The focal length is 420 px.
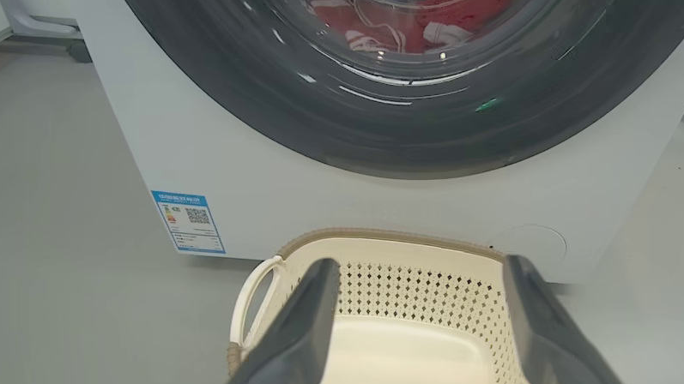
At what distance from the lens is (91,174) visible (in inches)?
26.66

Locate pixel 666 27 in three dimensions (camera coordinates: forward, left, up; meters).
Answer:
(0.266, -0.226, 0.118)

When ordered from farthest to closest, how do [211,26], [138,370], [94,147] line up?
1. [94,147]
2. [138,370]
3. [211,26]

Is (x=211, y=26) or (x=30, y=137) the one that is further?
(x=30, y=137)

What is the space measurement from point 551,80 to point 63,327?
1.832ft

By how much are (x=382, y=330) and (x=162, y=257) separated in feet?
0.99

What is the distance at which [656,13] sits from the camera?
270 mm

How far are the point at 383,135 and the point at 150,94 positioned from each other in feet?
0.65

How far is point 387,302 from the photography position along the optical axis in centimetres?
48.8

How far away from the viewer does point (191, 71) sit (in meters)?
0.34

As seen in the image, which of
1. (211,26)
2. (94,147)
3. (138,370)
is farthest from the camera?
(94,147)

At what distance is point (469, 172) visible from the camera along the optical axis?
0.37m

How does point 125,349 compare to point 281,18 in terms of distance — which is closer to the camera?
point 281,18

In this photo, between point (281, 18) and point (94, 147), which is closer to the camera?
point (281, 18)

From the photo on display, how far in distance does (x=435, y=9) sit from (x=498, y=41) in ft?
0.21

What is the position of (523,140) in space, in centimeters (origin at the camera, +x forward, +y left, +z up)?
(34.6, -15.5, 4.6)

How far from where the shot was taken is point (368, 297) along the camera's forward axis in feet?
1.59

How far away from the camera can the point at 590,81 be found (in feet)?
1.02

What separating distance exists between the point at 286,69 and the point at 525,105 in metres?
0.20

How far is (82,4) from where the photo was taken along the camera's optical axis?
0.34 meters

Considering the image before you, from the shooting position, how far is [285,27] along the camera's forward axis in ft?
1.15

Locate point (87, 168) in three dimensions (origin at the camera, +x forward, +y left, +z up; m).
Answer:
(0.688, 0.370, 0.033)

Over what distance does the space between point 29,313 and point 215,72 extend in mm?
376
